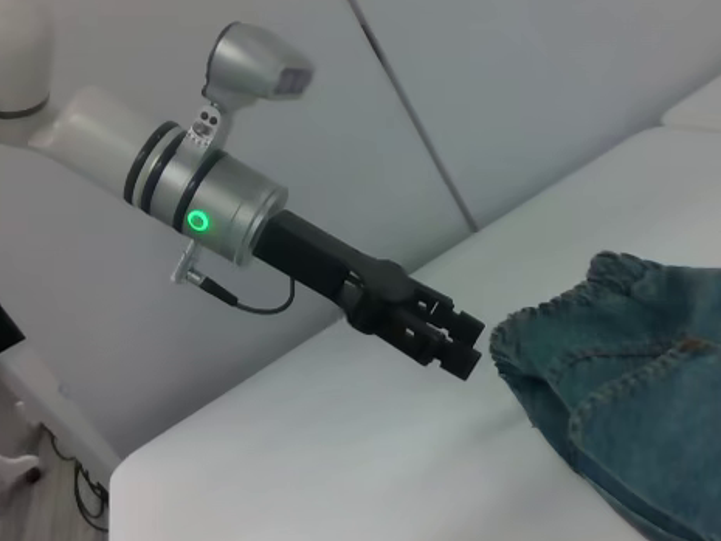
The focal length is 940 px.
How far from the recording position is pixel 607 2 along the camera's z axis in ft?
2.936

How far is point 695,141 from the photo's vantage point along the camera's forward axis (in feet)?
2.734

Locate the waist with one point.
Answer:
[563, 313]

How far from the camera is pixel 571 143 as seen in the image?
3.051 feet

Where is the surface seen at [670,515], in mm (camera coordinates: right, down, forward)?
(144, 114, 436)

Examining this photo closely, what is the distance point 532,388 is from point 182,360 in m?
0.422

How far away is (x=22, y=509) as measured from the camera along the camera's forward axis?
3.223 meters

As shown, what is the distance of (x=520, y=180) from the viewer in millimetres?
928

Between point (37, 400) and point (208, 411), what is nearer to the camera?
point (208, 411)

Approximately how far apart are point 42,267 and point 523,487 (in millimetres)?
499

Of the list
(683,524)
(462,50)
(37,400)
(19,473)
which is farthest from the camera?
(19,473)

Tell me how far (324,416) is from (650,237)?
28.9 centimetres

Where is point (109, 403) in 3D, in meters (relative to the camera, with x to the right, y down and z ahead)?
(-0.238, 0.126, 0.903)

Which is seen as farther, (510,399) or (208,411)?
(208,411)

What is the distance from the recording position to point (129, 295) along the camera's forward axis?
867 mm

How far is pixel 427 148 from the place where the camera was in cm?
89.0

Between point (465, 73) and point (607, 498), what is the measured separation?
1.641 feet

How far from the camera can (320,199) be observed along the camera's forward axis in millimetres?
877
